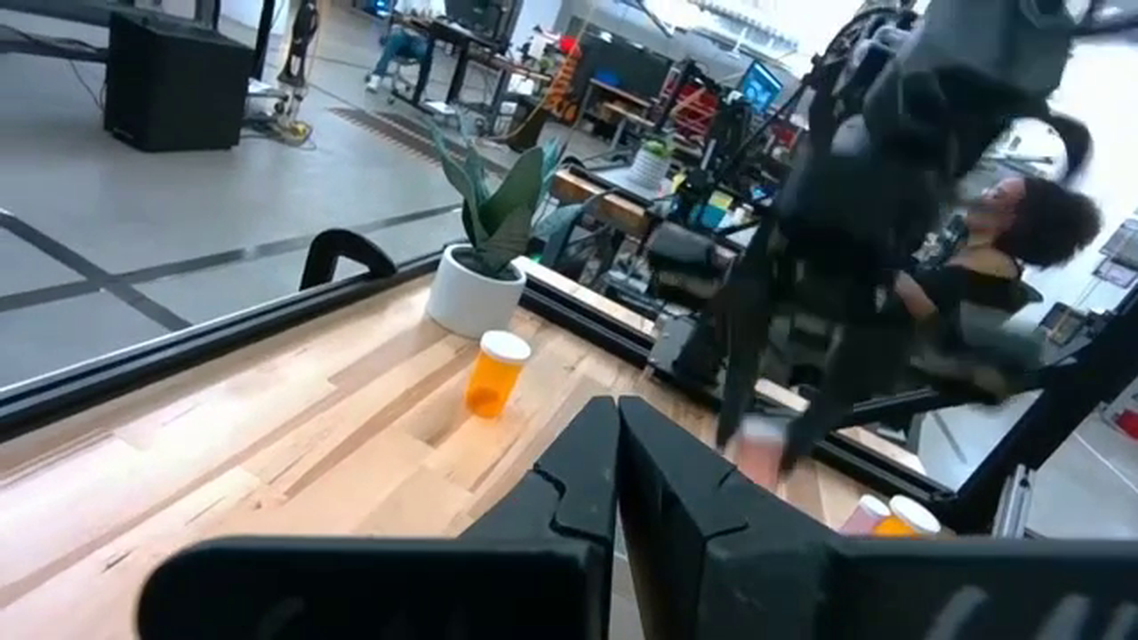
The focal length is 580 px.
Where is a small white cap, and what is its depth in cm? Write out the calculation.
Location: (504, 345)
Opposite edges: (484, 336), (529, 358)
Size in pixels = sqrt((529 - 484)^2 + (358 - 336)^2) = 50 px
Physical size: about 4.5 cm
Distance from the camera = focal length * physical size / size in pixels = 580 * 4.5 / 50 = 52.2 cm
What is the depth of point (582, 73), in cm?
452.3
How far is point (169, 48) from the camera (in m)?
2.721
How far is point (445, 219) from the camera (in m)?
3.670
